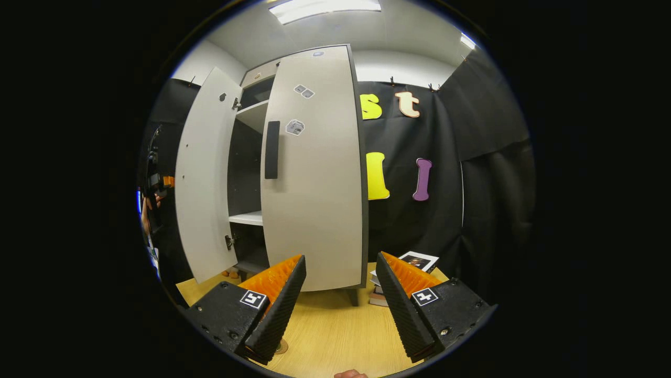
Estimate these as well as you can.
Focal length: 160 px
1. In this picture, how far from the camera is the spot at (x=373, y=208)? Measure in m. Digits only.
0.833
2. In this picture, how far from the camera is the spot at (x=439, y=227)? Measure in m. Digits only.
0.811
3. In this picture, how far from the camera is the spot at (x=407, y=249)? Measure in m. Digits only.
0.847
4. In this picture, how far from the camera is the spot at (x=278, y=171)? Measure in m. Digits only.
0.298
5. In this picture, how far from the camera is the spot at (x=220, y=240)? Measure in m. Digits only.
0.425
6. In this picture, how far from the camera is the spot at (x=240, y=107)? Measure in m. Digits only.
0.437
